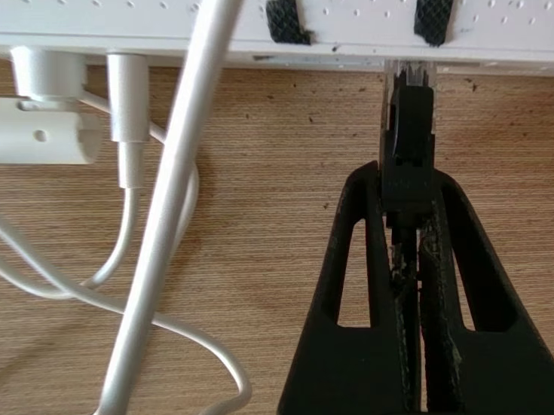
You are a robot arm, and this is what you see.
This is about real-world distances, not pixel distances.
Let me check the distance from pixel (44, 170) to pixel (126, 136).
Somewhere around 1.7 in.
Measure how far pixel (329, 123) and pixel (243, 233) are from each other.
Roughly 1.6 in in a straight line.
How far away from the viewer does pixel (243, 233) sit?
That's 5.8 in.
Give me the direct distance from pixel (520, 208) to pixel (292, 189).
2.8 in or so.
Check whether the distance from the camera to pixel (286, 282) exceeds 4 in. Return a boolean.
True
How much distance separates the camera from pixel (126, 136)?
Estimated at 4.6 in.
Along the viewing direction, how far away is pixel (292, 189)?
The depth is 5.7 in.
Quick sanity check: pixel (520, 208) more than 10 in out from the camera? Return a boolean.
False
